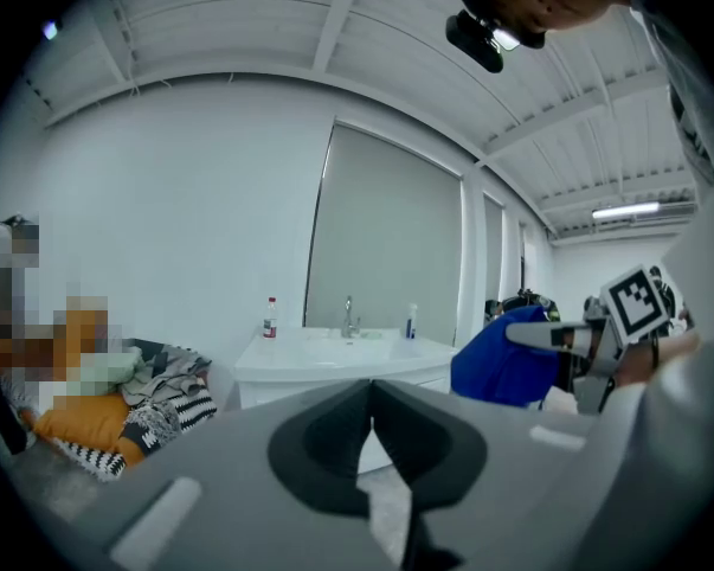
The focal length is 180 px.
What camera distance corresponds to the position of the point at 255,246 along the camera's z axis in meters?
0.959

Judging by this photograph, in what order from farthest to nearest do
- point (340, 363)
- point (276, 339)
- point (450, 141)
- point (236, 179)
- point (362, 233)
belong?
point (450, 141), point (362, 233), point (236, 179), point (276, 339), point (340, 363)

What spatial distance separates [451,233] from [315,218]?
1.386 metres

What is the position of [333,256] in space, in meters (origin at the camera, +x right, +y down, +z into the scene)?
(-0.172, -0.211, 1.279)

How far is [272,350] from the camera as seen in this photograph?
0.677 m

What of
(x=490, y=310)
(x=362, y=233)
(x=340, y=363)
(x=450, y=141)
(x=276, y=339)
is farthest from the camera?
(x=490, y=310)

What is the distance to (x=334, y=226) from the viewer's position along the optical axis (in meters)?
1.282

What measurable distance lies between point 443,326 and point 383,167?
1.629 meters

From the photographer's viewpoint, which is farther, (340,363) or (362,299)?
(362,299)

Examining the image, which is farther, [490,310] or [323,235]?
[490,310]

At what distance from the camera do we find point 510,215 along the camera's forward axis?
208.4 cm

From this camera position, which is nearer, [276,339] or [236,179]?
[276,339]

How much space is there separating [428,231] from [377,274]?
2.289 ft

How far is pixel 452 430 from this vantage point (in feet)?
0.156

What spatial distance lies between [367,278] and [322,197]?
708 millimetres

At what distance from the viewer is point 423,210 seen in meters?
1.578

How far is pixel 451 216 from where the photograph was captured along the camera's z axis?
172.3cm

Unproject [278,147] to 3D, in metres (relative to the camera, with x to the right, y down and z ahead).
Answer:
(-0.543, -0.946, 1.005)

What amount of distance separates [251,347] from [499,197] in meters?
3.212

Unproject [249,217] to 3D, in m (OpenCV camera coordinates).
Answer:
(-0.643, -0.407, 0.948)

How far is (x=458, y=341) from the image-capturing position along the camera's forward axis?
168.1 centimetres

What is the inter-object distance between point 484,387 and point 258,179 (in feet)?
4.515

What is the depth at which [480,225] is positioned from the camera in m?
1.679
